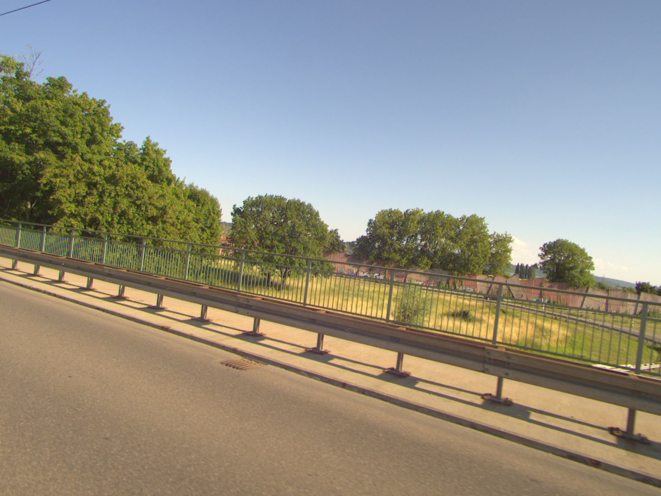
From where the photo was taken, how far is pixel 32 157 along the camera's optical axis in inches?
956

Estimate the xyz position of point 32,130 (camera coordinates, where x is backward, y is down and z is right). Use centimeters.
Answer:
(-2478, -682, -1817)

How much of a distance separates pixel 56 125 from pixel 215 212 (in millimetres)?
37742

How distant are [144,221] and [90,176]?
368cm

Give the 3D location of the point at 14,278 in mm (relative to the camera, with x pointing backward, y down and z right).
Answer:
(-10330, 752, -8098)

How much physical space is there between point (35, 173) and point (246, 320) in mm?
24536

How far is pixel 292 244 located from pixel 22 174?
40.1 meters

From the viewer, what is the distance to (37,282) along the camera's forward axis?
10106 millimetres

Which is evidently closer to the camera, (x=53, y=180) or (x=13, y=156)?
(x=53, y=180)

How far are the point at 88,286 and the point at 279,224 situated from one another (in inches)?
2542

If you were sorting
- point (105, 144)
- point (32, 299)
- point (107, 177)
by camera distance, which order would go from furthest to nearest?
point (105, 144), point (107, 177), point (32, 299)

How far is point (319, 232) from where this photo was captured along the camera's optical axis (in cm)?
6560

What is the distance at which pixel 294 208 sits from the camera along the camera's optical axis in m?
63.8

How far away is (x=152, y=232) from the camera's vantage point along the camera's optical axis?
2200 cm

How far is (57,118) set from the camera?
24.9m

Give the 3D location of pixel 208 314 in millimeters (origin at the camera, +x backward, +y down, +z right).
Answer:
(-8381, 1329, -2567)

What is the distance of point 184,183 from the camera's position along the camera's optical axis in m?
57.8

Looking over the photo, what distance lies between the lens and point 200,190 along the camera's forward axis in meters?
62.1

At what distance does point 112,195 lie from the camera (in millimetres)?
22188

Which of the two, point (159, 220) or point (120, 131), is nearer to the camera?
point (159, 220)

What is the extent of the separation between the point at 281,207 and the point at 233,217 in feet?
30.7

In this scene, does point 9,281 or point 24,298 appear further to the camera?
point 9,281

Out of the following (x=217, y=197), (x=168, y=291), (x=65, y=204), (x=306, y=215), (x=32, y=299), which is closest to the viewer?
(x=168, y=291)
